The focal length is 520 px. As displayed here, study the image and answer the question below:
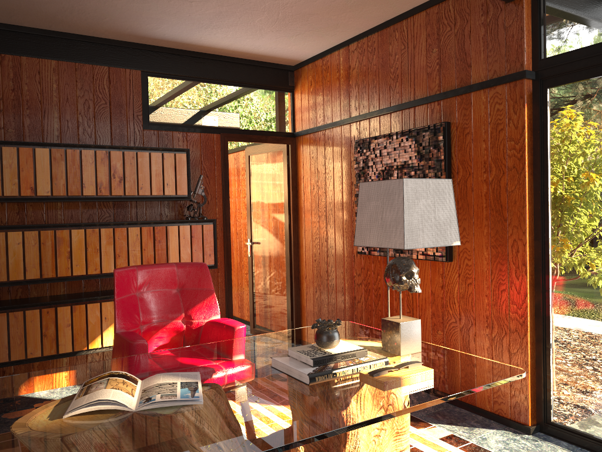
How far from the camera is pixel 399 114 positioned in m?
3.64

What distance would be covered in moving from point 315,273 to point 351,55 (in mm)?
1850

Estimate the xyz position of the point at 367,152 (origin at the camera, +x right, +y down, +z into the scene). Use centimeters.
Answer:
(49, -54, 384)

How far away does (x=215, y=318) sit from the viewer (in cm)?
305

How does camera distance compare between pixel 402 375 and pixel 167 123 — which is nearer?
pixel 402 375

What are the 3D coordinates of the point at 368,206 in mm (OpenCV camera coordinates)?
(283, -83, 2191)

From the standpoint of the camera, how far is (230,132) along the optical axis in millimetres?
4479

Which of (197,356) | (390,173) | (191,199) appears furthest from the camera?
(191,199)

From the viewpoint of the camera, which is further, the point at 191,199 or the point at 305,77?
the point at 305,77

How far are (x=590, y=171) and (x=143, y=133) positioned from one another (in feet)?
10.2

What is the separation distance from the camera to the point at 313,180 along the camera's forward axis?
4594 mm

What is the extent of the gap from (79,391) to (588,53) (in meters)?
2.72

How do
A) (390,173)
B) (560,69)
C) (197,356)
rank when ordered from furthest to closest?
(390,173), (560,69), (197,356)

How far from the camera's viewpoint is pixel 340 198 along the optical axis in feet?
14.0

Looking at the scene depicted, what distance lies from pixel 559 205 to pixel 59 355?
324 cm

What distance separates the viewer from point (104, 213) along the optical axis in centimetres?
393

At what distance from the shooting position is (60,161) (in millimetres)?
3477

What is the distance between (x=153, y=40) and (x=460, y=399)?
3356 mm

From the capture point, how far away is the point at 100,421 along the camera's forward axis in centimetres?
156

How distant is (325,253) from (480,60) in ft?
6.68

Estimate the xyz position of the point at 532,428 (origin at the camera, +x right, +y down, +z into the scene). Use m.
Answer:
(1.26, 1.10, 2.84)

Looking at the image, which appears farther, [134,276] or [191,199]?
[191,199]

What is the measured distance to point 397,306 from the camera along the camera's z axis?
3.72 m
